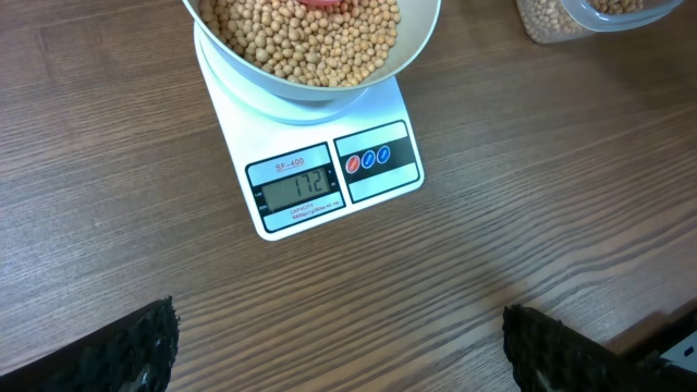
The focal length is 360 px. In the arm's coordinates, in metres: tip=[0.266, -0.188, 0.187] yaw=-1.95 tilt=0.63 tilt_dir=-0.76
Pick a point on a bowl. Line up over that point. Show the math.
Bowl: at (419, 44)
Where the gripper would land: (283, 267)
Error right in the picture ≈ 0.073 m
Error up in the picture ≈ 0.147 m
Picture right, in the arm's axes = (cos(yaw), sin(yaw)) = (cos(-1.95), sin(-1.95)) = (-0.370, -0.929)
Picture up, in the arm's axes = (-sin(yaw), cos(yaw)) = (0.929, -0.370)
Move = error right · picture right + error up · picture up = 0.073 · (-0.370, -0.929) + 0.147 · (0.929, -0.370) = (0.110, -0.122) m
Target = tip + move = (0.266, -0.188) + (0.110, -0.122) = (0.376, -0.310) m
Length of the move = √(0.110² + (-0.122)²) = 0.164 m
Lined up already (within 0.02 m)? 0.164 ≥ 0.02, so no
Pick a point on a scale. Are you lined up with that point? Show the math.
Scale: at (375, 196)
Where the gripper would land: (283, 267)
Error right in the picture ≈ 0.074 m
Error up in the picture ≈ 0.060 m
Picture right, in the arm's axes = (cos(yaw), sin(yaw)) = (cos(-1.95), sin(-1.95)) = (-0.370, -0.929)
Picture up, in the arm's axes = (-sin(yaw), cos(yaw)) = (0.929, -0.370)
Move = error right · picture right + error up · picture up = 0.074 · (-0.370, -0.929) + 0.060 · (0.929, -0.370) = (0.028, -0.091) m
Target = tip + move = (0.266, -0.188) + (0.028, -0.091) = (0.294, -0.279) m
Length of the move = √(0.028² + (-0.091)²) = 0.095 m
Lined up (within 0.02 m)? 0.095 ≥ 0.02, so no
